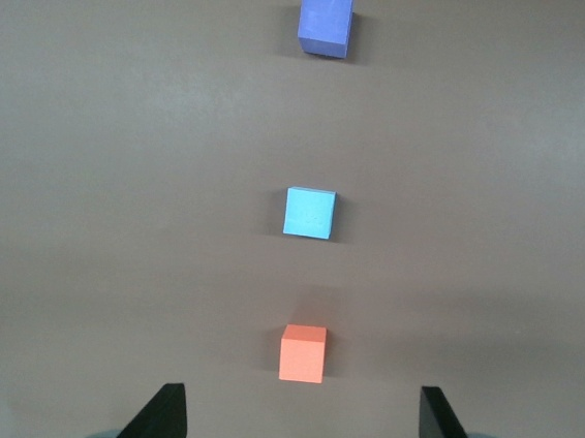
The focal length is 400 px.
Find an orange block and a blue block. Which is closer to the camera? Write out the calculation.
Orange block: pixel (304, 341), depth ≈ 56.1 cm
Blue block: pixel (325, 23), depth ≈ 48.4 cm
Depths: 48.4 < 56.1
Answer: blue block
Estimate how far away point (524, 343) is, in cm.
61.1
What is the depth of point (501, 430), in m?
0.639
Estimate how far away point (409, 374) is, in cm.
62.7
